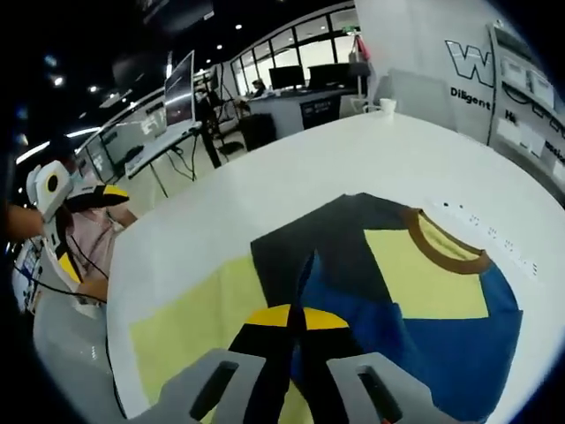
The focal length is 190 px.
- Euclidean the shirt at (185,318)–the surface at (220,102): 305.1 cm.
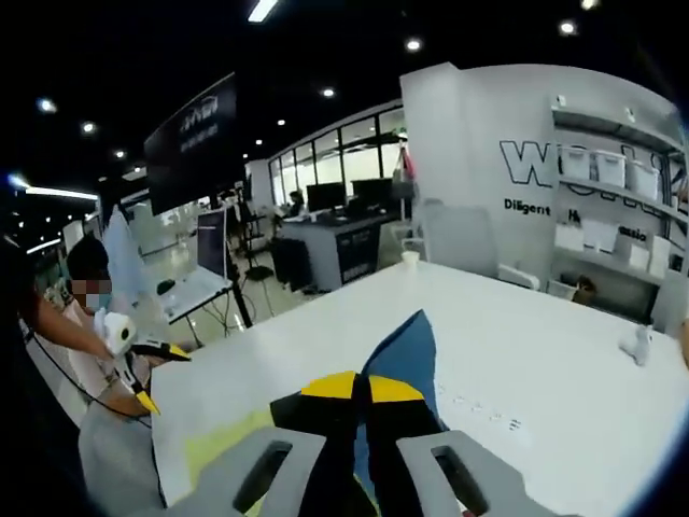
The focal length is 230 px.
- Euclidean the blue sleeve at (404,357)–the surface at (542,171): 249.1 cm.
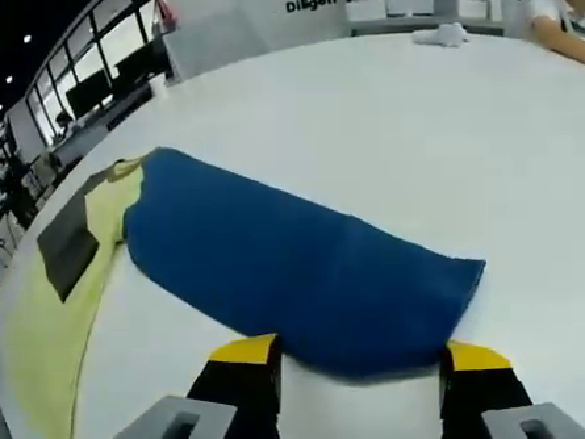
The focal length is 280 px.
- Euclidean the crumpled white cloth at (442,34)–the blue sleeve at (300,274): 67.0 cm.
